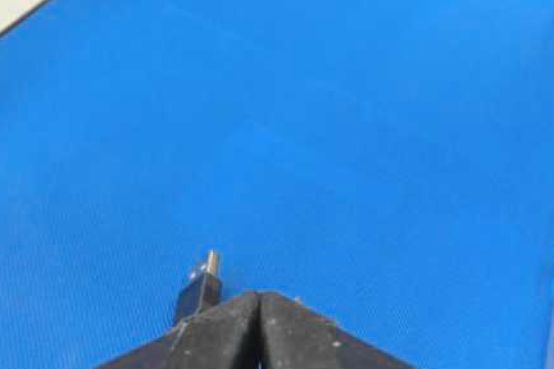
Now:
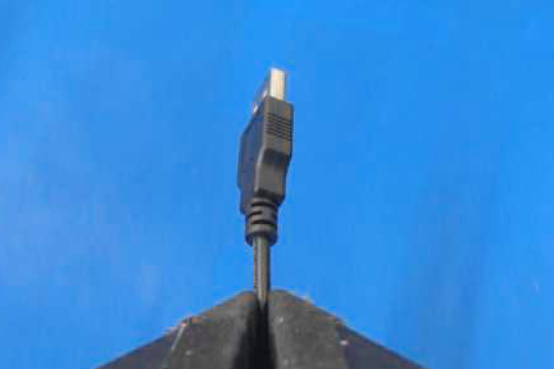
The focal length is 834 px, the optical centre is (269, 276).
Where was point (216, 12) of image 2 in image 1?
[191, 136]
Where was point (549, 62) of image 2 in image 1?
[474, 252]
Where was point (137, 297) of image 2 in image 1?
[55, 368]
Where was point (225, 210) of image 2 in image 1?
[157, 309]
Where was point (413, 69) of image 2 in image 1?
[355, 229]
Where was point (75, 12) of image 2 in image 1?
[62, 103]
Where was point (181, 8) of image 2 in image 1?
[160, 125]
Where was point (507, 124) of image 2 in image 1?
[428, 296]
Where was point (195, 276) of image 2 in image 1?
hidden
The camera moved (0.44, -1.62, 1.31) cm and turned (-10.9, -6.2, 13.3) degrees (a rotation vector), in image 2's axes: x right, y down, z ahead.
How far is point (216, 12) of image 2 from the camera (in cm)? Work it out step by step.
In image 1: (191, 136)
Lens distortion: small
Without the rotation = (191, 136) rotated by (10.9, 6.2, -13.3) degrees = (229, -19)
Disparity in y = -19 - 12 = -31 px
Pixels from centre = -19 - 276 = -295 px
Depth = (focal length · move down - pixels from centre · move ahead) / disparity = (834 · (-1.62) - (-295) · 1.31) / (-31) = (-1351.08 - (-386.45)) / (-31) = -964.63 / (-31) = 31.1 cm
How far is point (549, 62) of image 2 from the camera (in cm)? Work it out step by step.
In image 1: (474, 252)
Lens distortion: small
Without the rotation = (474, 252) rotated by (10.9, 6.2, -13.3) degrees = (549, 27)
Disparity in y = 27 - 62 = -35 px
Pixels from centre = 27 - 276 = -249 px
Depth = (focal length · move down - pixels from centre · move ahead) / disparity = (834 · (-1.62) - (-249) · 1.31) / (-35) = (-1351.08 - (-326.19)) / (-35) = -1024.89 / (-35) = 29.3 cm
